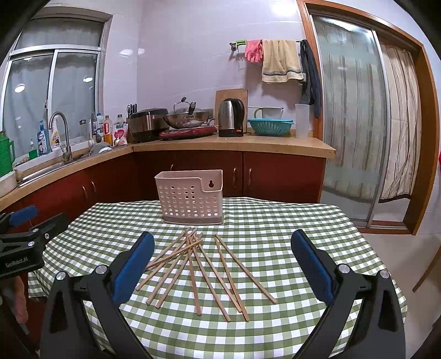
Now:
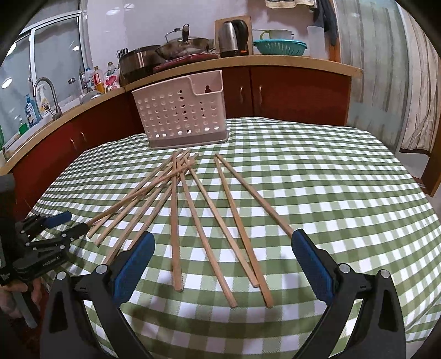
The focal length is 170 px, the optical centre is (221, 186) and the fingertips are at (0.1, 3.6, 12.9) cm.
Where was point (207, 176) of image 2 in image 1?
[210, 250]
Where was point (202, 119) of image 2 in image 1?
[206, 208]
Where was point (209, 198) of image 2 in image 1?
[213, 266]
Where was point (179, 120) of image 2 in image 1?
[189, 206]
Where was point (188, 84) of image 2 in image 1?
[199, 182]
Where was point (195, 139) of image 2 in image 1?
[200, 220]
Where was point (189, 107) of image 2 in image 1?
[198, 198]
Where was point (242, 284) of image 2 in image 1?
[233, 311]
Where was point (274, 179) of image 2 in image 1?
[253, 255]
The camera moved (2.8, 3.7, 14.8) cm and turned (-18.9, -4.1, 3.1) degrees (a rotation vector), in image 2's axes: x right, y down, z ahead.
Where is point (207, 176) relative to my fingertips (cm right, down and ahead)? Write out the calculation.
Match in image 1: (210, 250)
Lens distortion: small
Corrected for the turn = (210, 250) rotated by (18.9, 4.1, -3.1) degrees = (224, 191)
Disparity in x = 224 − 207 = 17 px
Pixels from centre = 224 − 221 = 3 px
Depth = (focal length × move right − pixels from centre × move ahead) / disparity = (170 × 2.8 − 3 × 14.8) / 17 = (476 − 44.4) / 17 = 431.6 / 17 = 25.4 cm
Right of the camera = (x − centre x) × depth / focal length = (207 − 221) × 25.4 / 170 = -2.1 cm
Down from the camera = (y − centre y) × depth / focal length = (176 − 186) × 25.4 / 170 = -1.5 cm
Offset = (right, down, depth) − fingertips = (-2.1, -1.5, 25.4) − (0.1, 3.6, 12.9) = (-2.2, -5.1, 12.5) cm
Is that point where the fingertips would close? no
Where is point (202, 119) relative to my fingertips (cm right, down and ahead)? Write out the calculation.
Match in image 1: (206, 208)
Lens distortion: too large to triangulate
Depth ≈ 30.6 cm
Right of the camera ≈ -3.7 cm
Down from the camera ≈ -12.8 cm
Offset = (right, down, depth) − fingertips = (-3.7, -12.8, 30.6) − (0.1, 3.6, 12.9) = (-3.8, -16.4, 17.7) cm
Is that point where the fingertips would close? no
